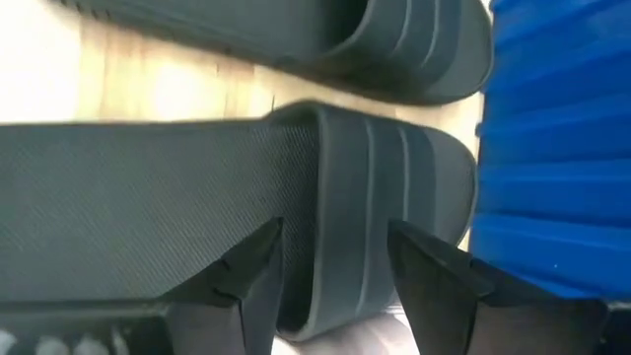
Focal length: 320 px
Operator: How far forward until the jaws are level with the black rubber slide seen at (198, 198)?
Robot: 1.9 cm.
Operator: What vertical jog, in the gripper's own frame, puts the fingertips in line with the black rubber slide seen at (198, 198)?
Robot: Up 0.3 cm.
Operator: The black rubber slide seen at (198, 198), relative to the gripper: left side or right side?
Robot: Left.
